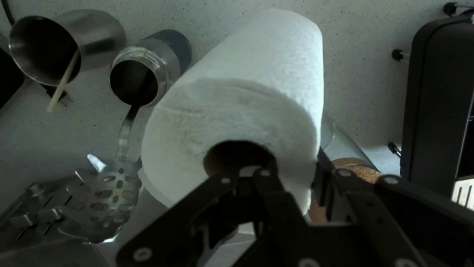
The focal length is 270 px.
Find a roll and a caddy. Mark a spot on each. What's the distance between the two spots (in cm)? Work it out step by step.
Roll: at (241, 92), depth ≈ 13.5 cm
Caddy: at (433, 104), depth ≈ 40.1 cm
Offset across the image ≈ 28.6 cm
Depth offset = 40.1 − 13.5 = 26.6 cm
Total distance = √(offset across the image² + depth offset²) = √(28.6² + 26.6²) = 39.1 cm
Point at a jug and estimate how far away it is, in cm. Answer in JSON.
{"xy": [97, 38], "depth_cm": 37.2}
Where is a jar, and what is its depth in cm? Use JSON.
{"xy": [352, 160], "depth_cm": 36.0}
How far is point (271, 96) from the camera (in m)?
0.134
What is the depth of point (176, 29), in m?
0.461
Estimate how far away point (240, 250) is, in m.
0.695
